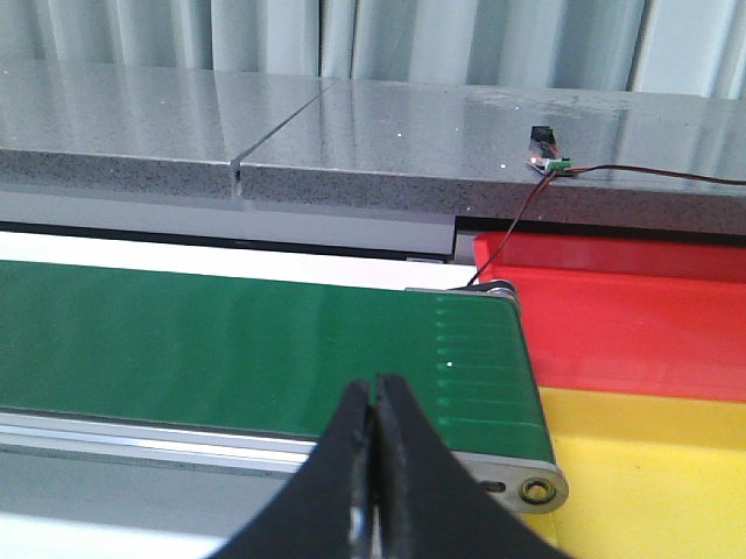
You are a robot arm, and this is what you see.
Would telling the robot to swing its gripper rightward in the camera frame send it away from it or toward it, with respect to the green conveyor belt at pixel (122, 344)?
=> Away from it.
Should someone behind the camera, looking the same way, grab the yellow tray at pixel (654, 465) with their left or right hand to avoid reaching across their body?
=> Right.
